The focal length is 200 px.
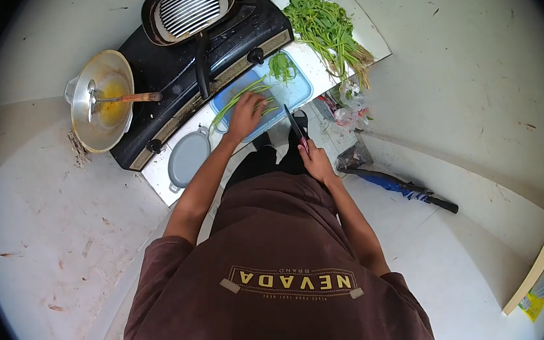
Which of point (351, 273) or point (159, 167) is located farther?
point (159, 167)

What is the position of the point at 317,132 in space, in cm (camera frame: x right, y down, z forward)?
(34.9, -28.6, 149.7)

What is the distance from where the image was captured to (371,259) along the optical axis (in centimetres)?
36.0

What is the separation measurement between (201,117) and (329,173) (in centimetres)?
45.7

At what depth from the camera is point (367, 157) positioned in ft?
5.161

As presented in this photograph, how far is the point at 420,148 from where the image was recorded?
2.556 ft

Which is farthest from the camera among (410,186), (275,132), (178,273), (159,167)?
(275,132)

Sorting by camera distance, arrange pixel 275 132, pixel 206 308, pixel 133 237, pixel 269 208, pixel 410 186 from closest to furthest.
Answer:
pixel 206 308, pixel 269 208, pixel 133 237, pixel 410 186, pixel 275 132

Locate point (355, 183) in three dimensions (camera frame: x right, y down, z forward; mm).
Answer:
(628, 97, 1418)

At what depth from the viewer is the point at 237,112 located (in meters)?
0.533

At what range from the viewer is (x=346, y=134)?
153.3 centimetres

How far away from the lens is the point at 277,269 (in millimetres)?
243

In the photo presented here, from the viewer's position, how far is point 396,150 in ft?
3.310

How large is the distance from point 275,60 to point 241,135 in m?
0.279

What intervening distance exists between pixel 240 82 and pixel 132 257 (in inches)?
24.46

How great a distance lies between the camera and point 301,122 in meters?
1.397

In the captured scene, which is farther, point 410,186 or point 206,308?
point 410,186

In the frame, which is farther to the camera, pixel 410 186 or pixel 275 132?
pixel 275 132

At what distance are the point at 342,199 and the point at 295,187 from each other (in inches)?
5.17

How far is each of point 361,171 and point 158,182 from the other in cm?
124.6

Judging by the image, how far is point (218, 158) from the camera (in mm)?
476

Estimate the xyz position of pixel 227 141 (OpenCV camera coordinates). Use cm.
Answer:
(-11.9, -7.7, 51.8)

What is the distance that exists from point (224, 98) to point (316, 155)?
33.9 cm
